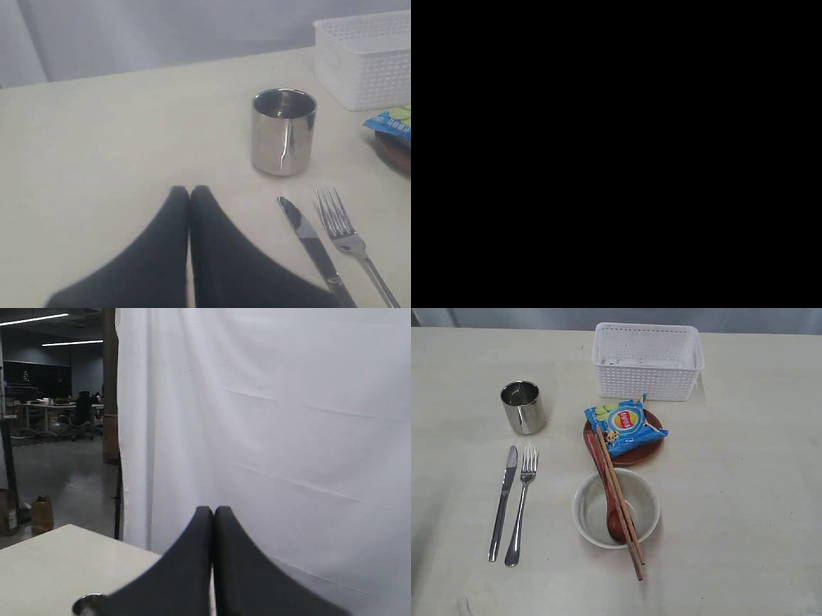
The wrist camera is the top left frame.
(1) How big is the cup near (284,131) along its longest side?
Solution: 9.5cm
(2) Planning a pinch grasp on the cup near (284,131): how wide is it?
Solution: 6.1cm
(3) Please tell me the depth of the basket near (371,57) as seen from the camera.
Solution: 42.5cm
